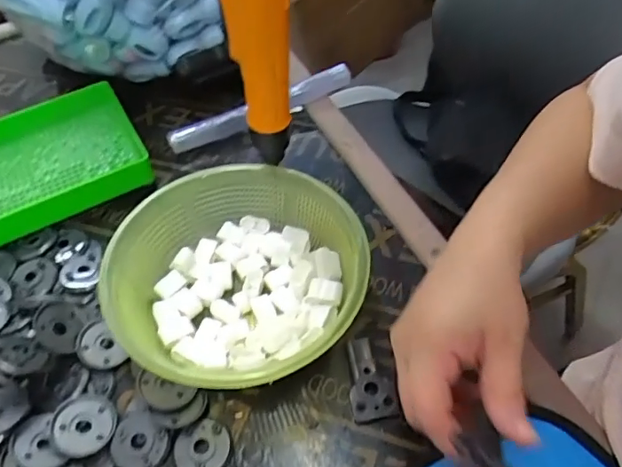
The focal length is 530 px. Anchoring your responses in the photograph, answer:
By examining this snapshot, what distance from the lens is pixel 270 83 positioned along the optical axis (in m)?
0.365

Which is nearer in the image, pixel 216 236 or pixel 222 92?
pixel 216 236

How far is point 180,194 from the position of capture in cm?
43.2

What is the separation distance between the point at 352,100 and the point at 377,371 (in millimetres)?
565

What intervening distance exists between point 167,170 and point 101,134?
0.293 ft

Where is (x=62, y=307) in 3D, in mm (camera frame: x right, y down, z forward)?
(-197, 59, 412)

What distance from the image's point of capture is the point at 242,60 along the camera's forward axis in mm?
350

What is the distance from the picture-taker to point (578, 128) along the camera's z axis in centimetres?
37.5

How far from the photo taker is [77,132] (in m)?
0.560

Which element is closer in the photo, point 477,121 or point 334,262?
point 334,262

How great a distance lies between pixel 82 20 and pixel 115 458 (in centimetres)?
39.8

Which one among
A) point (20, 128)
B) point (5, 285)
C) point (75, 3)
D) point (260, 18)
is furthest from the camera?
point (20, 128)

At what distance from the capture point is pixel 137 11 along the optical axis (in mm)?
522

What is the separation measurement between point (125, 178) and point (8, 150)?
0.523 feet

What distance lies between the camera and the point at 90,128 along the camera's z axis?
560 mm

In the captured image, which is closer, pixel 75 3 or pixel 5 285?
pixel 5 285

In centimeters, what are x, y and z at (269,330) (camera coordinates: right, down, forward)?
(-3.2, 7.3, 39.6)

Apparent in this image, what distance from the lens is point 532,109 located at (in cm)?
79.0

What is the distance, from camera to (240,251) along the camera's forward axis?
1.461 feet

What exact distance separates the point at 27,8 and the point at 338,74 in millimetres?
312

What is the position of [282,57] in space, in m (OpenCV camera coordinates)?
(-0.019, -0.117, 0.350)

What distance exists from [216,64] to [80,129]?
6.45 inches

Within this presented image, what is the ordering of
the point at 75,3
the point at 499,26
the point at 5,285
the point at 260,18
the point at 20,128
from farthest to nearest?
the point at 499,26, the point at 20,128, the point at 75,3, the point at 5,285, the point at 260,18
